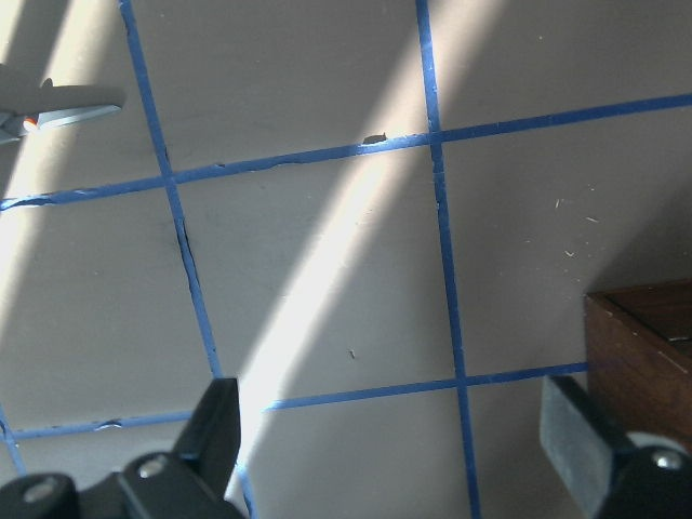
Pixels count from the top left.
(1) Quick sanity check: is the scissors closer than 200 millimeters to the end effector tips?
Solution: nope
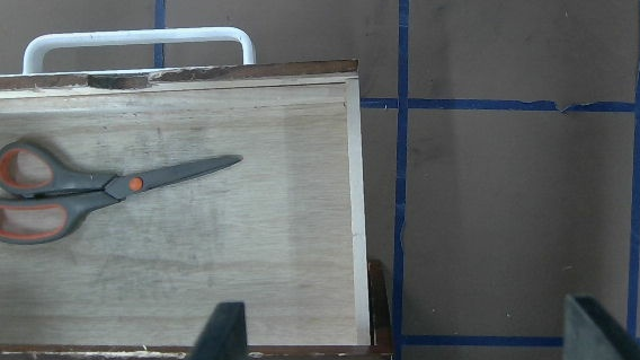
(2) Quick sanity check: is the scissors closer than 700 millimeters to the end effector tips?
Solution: yep
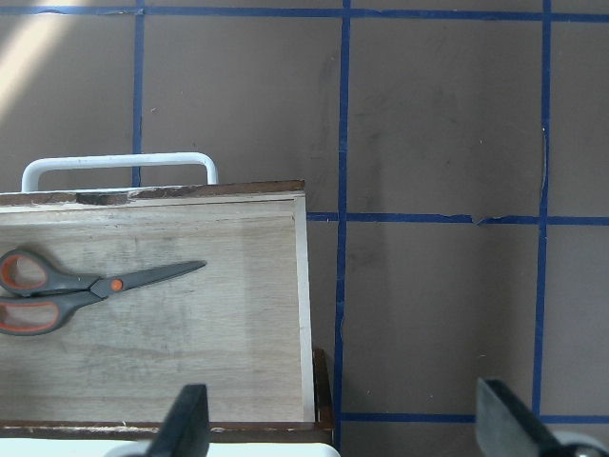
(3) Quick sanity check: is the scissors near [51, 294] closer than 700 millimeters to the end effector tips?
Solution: yep
